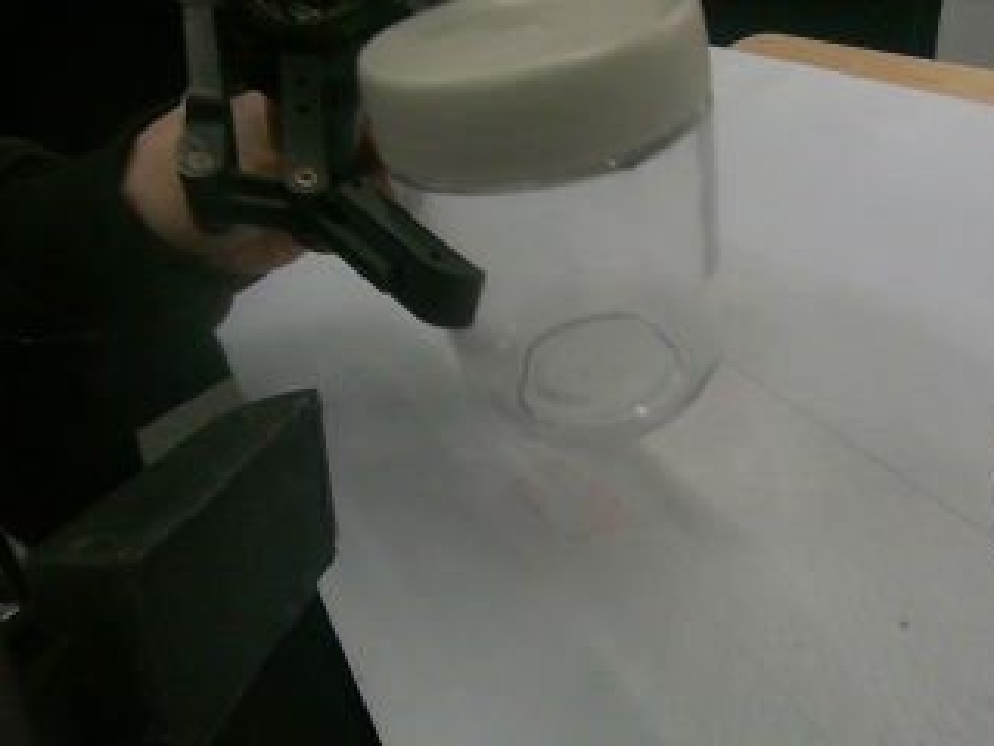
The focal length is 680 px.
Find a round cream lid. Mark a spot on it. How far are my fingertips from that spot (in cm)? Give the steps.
Where the fingertips would meet: at (654, 411), depth ≈ 11.2 cm
Round cream lid: at (526, 91), depth ≈ 12.8 cm
Forward = object depth - fingertip depth = 12.8 - 11.2 = 1.6 cm
Right of the fingertips ≈ -2.3 cm
Down from the fingertips ≈ -6.0 cm
Total distance = sqrt(forward^2 + right^2 + down^2) = sqrt(1.6^2 + (-2.3)^2 + (-6.0)^2) = 6.6 cm
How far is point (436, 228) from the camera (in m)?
0.162
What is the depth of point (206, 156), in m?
0.151
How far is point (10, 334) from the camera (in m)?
0.271
